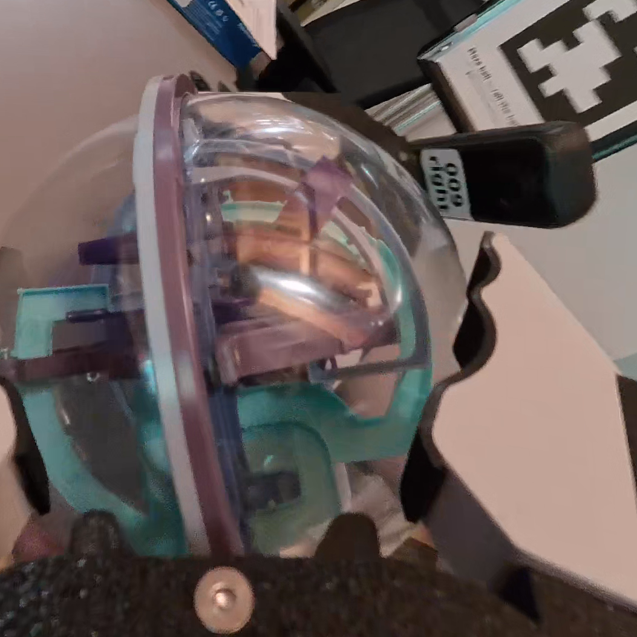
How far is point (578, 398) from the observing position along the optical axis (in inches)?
3.49

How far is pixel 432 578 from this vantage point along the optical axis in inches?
2.34

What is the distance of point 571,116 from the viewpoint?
2.107 ft

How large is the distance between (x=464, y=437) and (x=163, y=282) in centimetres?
5.6

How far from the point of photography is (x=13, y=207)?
0.209m

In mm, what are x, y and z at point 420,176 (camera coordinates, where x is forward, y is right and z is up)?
(281, 53, 82)

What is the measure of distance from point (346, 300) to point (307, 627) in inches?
2.95

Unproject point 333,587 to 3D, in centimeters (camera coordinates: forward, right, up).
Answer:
(5.6, 0.1, -2.7)

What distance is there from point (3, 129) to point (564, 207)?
0.884 feet

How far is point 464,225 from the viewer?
3.147 m

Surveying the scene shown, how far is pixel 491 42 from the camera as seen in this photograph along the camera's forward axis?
664 mm

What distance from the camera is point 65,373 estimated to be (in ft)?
0.350

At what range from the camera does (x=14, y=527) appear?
65mm

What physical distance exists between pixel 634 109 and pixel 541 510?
2.268ft

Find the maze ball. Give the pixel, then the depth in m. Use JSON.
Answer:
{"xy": [212, 313], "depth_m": 0.102}

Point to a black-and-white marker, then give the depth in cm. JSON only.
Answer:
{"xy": [627, 43], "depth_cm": 61.1}

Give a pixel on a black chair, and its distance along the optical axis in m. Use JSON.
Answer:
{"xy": [388, 24], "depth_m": 1.133}
